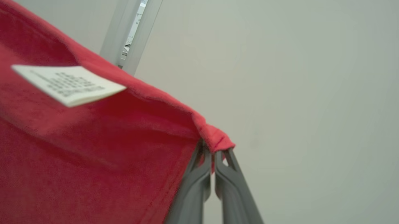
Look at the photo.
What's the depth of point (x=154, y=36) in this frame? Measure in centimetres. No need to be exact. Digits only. 45
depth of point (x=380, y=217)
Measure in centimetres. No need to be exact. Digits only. 43
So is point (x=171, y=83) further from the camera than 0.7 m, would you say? No
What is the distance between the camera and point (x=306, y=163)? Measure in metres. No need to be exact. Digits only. 0.44
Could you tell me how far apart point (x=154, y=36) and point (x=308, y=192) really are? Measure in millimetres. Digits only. 486
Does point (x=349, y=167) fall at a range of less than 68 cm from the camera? Yes
